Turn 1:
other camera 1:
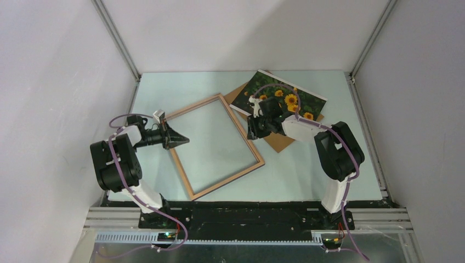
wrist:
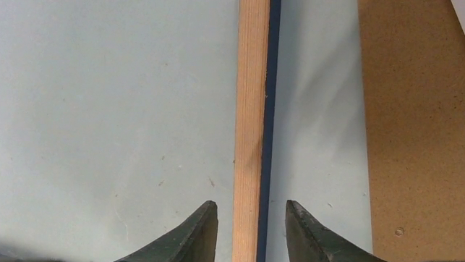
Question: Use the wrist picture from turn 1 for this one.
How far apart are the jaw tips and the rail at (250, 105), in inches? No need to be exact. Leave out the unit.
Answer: 2

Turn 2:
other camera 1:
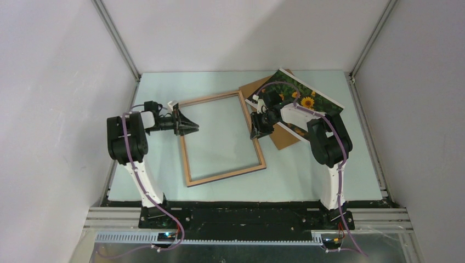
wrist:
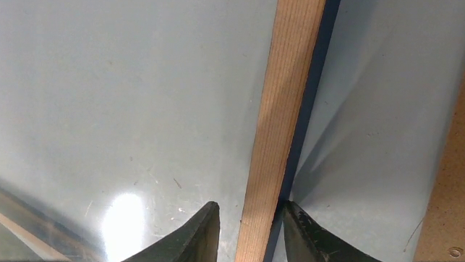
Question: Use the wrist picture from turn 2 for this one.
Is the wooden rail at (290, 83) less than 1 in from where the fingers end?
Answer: no

